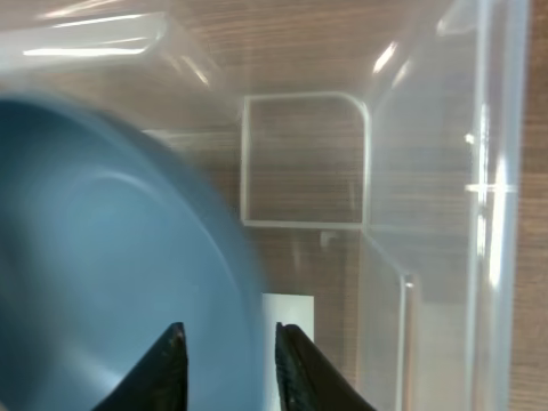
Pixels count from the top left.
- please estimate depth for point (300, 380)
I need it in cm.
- 6.7 cm
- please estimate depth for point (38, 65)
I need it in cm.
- 24.6 cm
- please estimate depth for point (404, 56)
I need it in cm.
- 21.0 cm
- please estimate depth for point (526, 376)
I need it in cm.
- 20.3 cm
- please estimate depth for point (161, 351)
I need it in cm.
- 7.3 cm
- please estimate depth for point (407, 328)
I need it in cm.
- 21.2 cm
